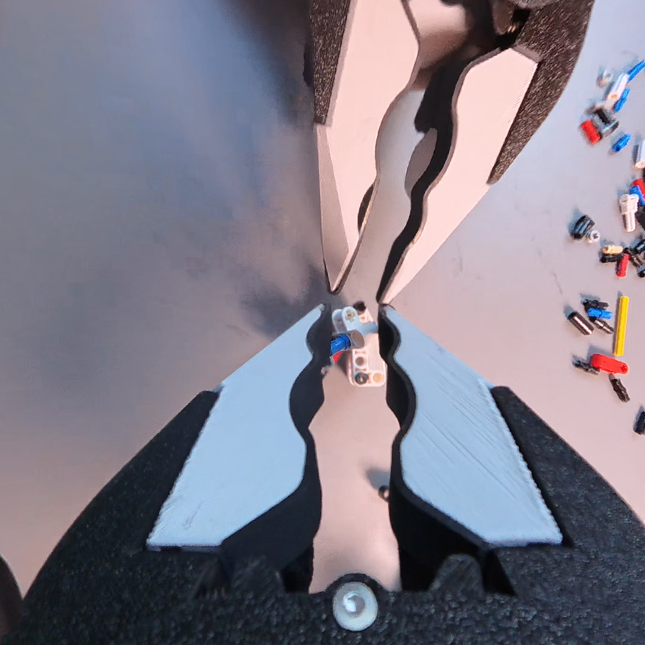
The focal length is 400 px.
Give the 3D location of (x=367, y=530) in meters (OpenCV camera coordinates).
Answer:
(0.024, 0.112, 0.204)

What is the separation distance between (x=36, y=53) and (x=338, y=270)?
0.174 m

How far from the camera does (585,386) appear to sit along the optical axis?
23.7 centimetres

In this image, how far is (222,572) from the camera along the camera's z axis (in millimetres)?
61

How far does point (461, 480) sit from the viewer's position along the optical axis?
2.72 inches

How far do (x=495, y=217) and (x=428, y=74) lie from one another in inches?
3.90

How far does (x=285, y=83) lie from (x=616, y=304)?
24.5 cm

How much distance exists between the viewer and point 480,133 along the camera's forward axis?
0.483ft

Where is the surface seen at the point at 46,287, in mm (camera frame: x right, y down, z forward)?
(-123, -14, 194)

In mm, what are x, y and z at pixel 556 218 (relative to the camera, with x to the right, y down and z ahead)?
(152, -66, 248)

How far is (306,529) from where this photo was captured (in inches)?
2.81

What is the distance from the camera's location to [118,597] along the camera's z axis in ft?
0.185

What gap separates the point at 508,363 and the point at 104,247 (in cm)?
22.5

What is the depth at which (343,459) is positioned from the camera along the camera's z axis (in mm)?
207

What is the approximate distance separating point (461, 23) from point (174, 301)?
6.52 inches

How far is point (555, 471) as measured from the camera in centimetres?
6.9

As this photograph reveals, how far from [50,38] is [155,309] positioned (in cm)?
13.3

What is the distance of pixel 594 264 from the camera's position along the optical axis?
9.80 inches
